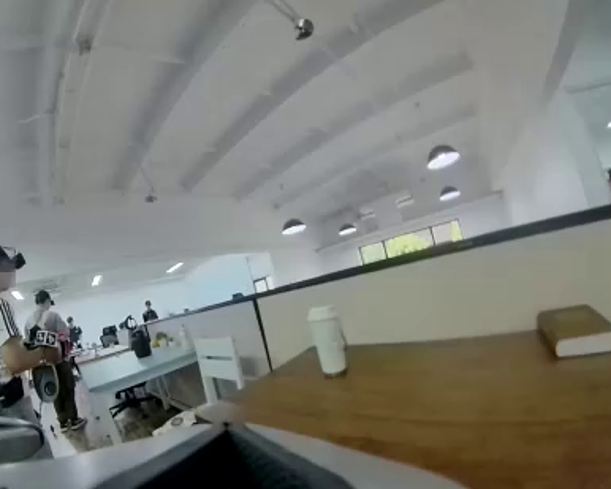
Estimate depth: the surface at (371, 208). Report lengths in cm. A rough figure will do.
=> 682
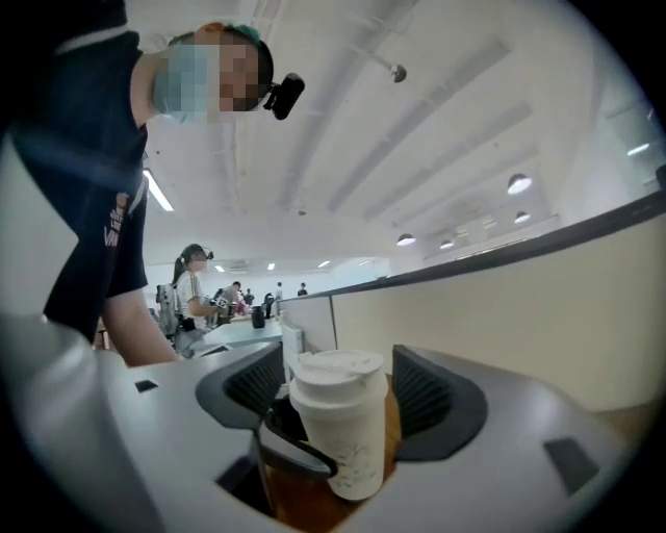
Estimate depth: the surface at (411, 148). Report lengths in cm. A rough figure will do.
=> 268
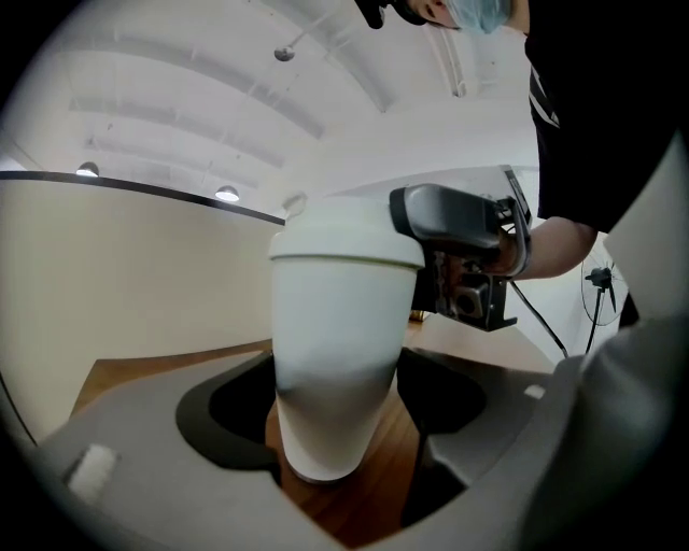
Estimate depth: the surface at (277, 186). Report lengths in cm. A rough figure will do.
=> 411
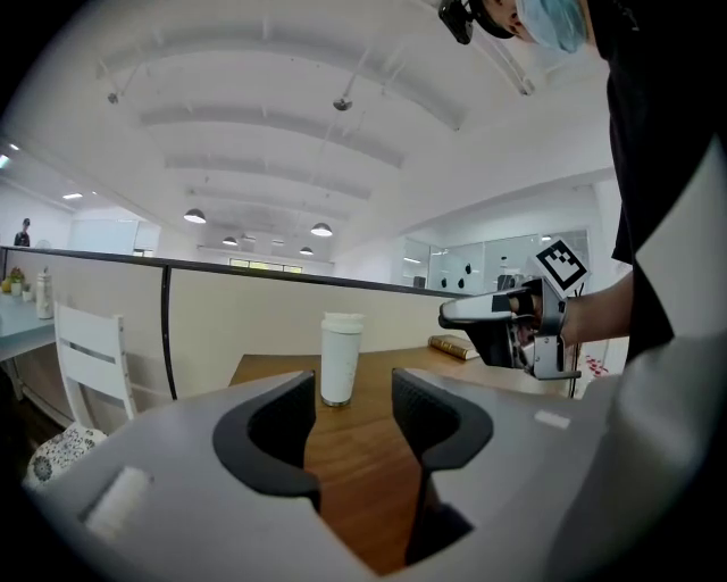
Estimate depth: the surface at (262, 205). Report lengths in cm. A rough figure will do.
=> 434
